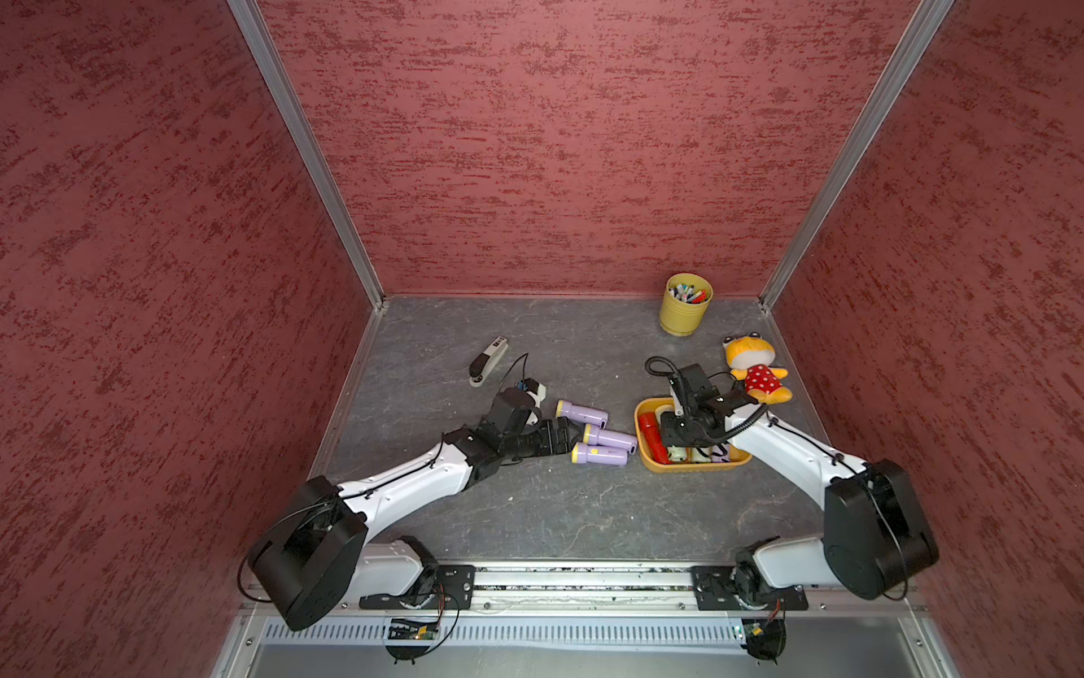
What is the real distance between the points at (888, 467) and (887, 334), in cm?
50.3
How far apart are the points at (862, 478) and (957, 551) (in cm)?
43.8
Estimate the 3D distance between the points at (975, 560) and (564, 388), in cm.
79.0
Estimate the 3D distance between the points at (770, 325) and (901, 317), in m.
0.448
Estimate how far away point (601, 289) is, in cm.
124.6
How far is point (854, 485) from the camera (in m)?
0.459
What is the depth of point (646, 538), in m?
0.816
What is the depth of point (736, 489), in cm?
88.2
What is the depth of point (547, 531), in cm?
82.1
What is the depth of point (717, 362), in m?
1.096
